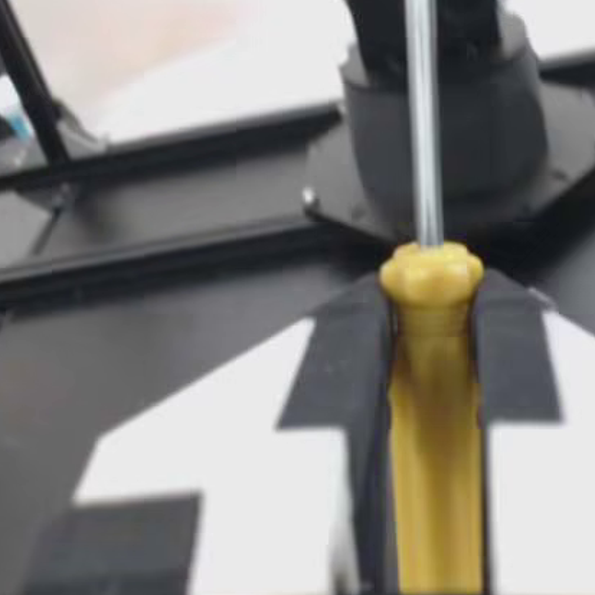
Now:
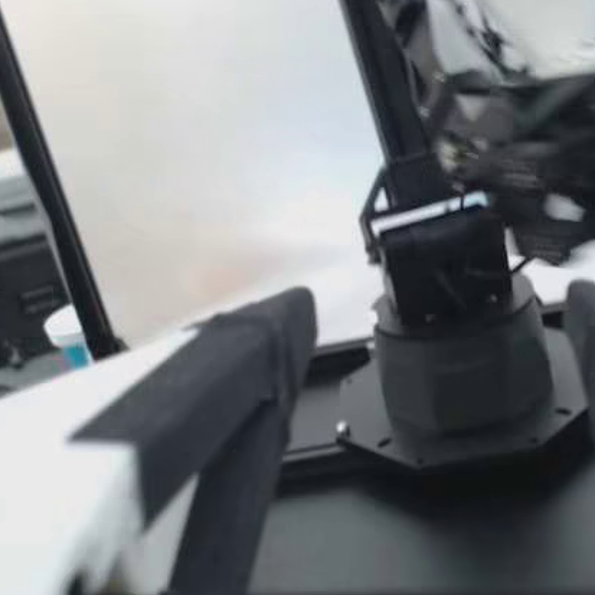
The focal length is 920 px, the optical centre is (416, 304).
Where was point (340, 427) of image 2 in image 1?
[308, 196]
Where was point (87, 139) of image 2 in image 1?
out of view
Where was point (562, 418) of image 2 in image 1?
[558, 184]
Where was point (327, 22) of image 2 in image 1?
out of view
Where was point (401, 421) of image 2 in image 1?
[375, 189]
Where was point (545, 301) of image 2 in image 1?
[540, 56]
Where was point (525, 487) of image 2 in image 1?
[514, 261]
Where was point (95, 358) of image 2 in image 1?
[38, 127]
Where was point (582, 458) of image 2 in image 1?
[579, 229]
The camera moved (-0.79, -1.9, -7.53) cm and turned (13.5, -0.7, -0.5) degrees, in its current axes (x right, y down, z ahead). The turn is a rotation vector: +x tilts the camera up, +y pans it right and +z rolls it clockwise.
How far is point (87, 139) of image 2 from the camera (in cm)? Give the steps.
In image 1: out of view, so can't triangulate
Depth ~ 78.2 cm
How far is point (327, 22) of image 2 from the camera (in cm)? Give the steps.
In image 1: out of view, so can't triangulate
Depth ~ 79.3 cm
